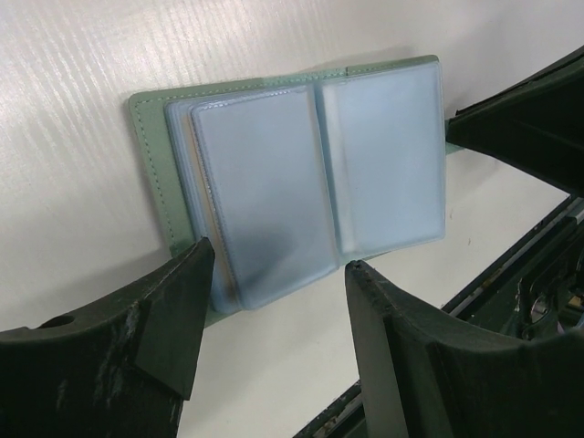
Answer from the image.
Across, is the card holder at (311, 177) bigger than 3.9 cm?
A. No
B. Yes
B. Yes
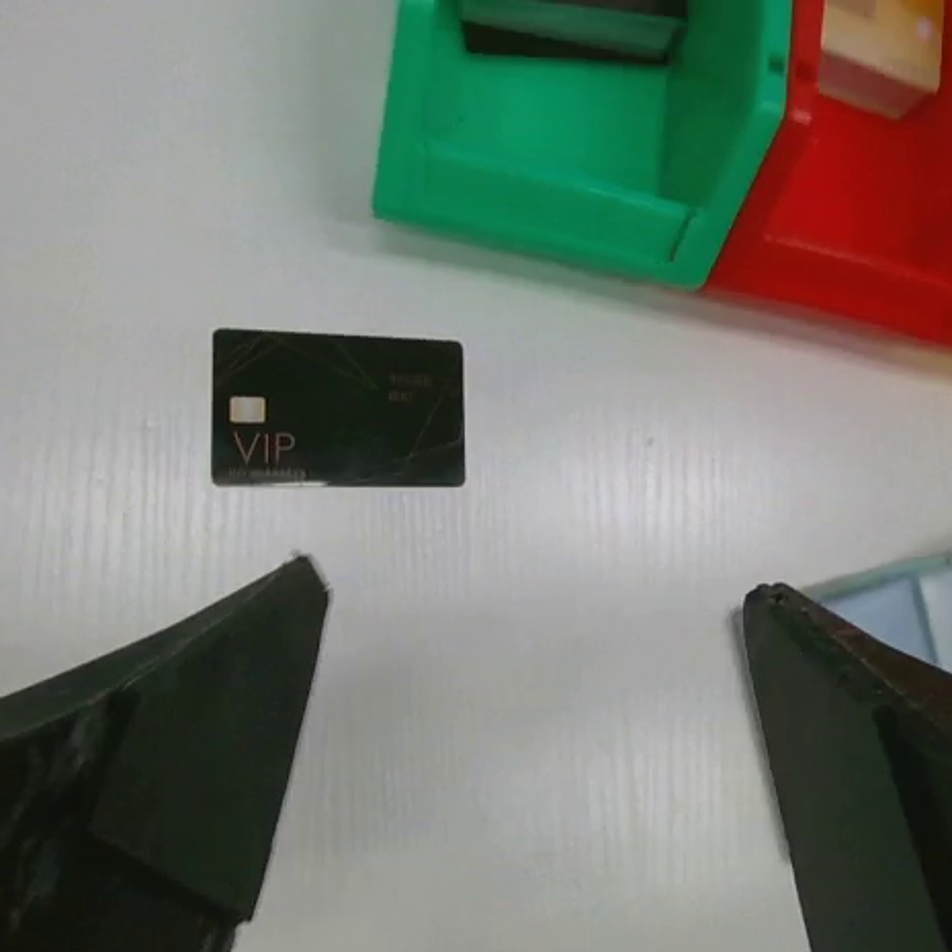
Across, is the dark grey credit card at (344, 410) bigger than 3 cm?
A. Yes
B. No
A. Yes
